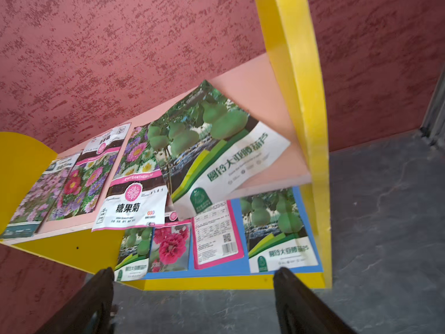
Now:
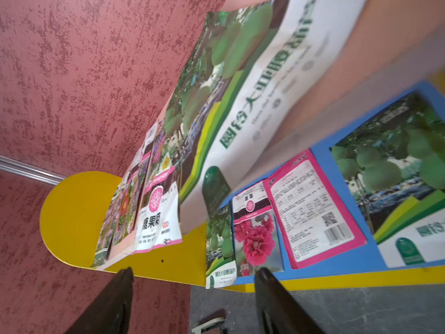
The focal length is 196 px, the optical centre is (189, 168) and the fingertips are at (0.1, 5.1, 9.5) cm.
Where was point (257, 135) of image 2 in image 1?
[230, 182]
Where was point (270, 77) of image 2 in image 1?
[241, 157]
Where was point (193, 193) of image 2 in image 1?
[182, 198]
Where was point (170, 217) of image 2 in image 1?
[157, 208]
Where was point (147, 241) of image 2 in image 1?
[122, 222]
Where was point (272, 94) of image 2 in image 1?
[241, 166]
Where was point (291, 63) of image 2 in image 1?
[252, 156]
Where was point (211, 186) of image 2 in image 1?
[198, 198]
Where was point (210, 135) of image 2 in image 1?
[200, 168]
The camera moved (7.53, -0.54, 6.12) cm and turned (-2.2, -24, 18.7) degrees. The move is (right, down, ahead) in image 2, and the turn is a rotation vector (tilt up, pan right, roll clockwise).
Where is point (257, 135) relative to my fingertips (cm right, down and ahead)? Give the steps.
In image 1: (230, 182)
Lens distortion: small
Corrected for the turn = (230, 182) rotated by (2.2, 24, -18.7) degrees = (330, 144)
Shift in x = 330 - 257 = 73 px
Pixels from centre = 330 - 189 = 141 px
Depth = (focal length * move right - pixels from centre * move ahead) / shift = (196 * 7.53 - 141 * 6.12) / 73 = (1475.88 - 862.92) / 73 = 612.96 / 73 = 8.4 cm
Right of the camera = (x - centre x) * depth / focal length = (257 - 189) * 8.4 / 196 = 2.9 cm
Down from the camera = (y - centre y) * depth / focal length = (135 - 168) * 8.4 / 196 = -1.4 cm
Offset = (right, down, depth) - fingertips = (2.9, -1.4, 8.4) - (0.1, 5.1, 9.5) = (2.8, -6.5, -1.1) cm
If I closed now, would that point be between the fingertips? no
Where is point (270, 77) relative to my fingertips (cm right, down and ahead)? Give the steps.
In image 1: (241, 157)
Lens distortion: small
Corrected for the turn = (241, 157) rotated by (2.2, 24, -18.7) degrees = (336, 110)
Shift in x = 336 - 270 = 66 px
Pixels from centre = 336 - 189 = 147 px
Depth = (focal length * move right - pixels from centre * move ahead) / shift = (196 * 7.53 - 147 * 6.12) / 66 = (1475.88 - 899.64) / 66 = 576.24 / 66 = 8.7 cm
Right of the camera ≈ 3.6 cm
Down from the camera ≈ -3.8 cm
Offset = (right, down, depth) - fingertips = (3.6, -3.8, 8.7) - (0.1, 5.1, 9.5) = (3.5, -8.9, -0.8) cm
If I closed now, would that point be between the fingertips? no
